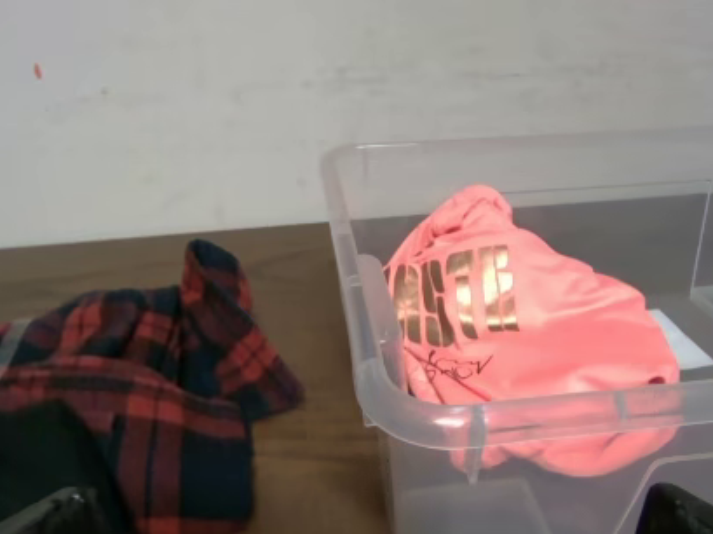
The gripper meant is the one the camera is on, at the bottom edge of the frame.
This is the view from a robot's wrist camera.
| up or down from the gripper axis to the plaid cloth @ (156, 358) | down |
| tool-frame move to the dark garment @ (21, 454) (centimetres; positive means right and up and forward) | (-15, -9, 13) |
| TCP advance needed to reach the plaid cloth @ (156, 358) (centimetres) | 22 |
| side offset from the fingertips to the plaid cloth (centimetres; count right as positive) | -12 |
